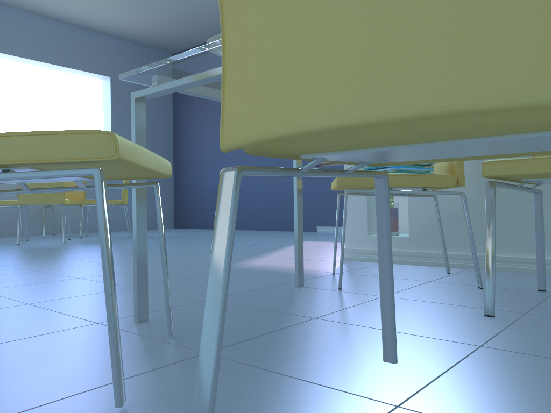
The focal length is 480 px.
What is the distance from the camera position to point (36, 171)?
2.10 ft

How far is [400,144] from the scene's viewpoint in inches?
18.4

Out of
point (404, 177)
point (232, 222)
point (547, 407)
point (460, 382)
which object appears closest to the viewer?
point (232, 222)

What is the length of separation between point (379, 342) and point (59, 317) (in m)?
0.80

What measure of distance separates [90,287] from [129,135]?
4.94 m

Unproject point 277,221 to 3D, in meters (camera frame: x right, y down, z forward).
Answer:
(0.03, 0.17, 5.58)

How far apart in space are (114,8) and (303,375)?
5445mm

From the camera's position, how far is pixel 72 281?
72.2 inches

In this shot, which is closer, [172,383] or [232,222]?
[232,222]

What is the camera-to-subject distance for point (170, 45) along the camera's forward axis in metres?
6.47

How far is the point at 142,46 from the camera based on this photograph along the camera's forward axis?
255 inches

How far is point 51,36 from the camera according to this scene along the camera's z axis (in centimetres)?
554

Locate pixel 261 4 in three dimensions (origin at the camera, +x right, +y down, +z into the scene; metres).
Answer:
(-0.01, -0.19, 0.44)

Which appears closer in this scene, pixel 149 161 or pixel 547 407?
pixel 547 407

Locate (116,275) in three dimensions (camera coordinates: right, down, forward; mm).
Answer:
(-661, 287, 1982)

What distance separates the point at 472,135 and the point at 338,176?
260 mm

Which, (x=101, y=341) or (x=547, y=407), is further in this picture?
(x=101, y=341)

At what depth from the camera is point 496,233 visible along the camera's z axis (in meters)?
1.96

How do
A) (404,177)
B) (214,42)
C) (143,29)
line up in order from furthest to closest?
(143,29)
(404,177)
(214,42)

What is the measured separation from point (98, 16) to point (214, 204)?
2612 mm

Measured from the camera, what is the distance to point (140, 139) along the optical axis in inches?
45.3

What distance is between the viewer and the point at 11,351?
93 cm

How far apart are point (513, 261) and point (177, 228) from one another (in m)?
5.41
